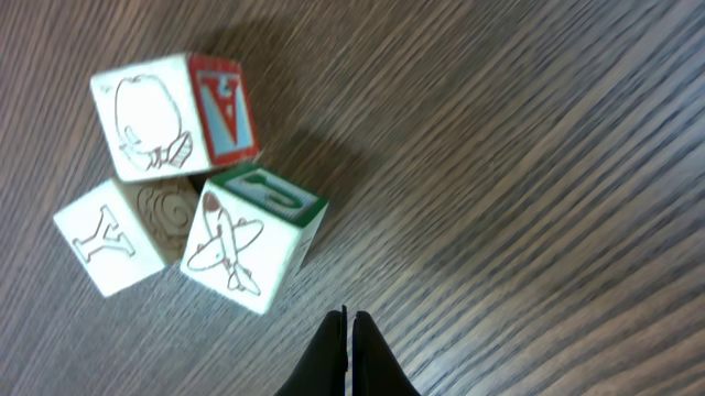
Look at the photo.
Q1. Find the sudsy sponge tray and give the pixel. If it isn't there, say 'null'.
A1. null

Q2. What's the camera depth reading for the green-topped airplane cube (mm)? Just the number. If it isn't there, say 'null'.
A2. 97

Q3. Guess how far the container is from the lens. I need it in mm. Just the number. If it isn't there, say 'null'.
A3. null

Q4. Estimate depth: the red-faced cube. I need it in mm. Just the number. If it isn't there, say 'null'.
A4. 91

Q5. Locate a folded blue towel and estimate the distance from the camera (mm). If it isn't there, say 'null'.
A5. null

